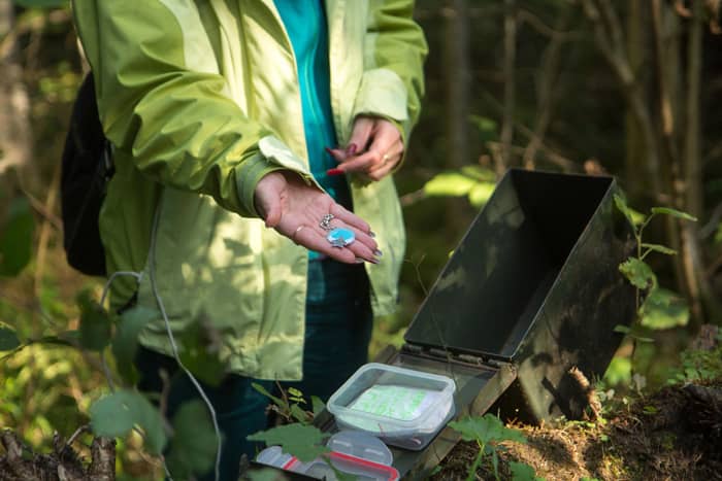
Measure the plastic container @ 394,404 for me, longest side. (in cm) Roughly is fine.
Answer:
I make the plastic container @ 394,404 about 16 cm.
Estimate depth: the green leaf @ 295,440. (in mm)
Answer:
It's 1338 mm away.
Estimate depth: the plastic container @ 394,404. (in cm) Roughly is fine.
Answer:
147 cm, roughly.
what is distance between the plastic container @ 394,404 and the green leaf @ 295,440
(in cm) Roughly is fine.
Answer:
About 18 cm apart.
